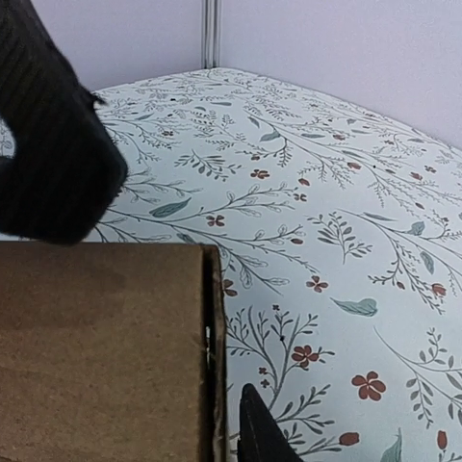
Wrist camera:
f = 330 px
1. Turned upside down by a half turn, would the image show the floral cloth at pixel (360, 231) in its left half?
yes
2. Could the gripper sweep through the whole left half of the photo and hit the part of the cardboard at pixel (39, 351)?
yes
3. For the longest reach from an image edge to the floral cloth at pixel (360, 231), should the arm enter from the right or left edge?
left
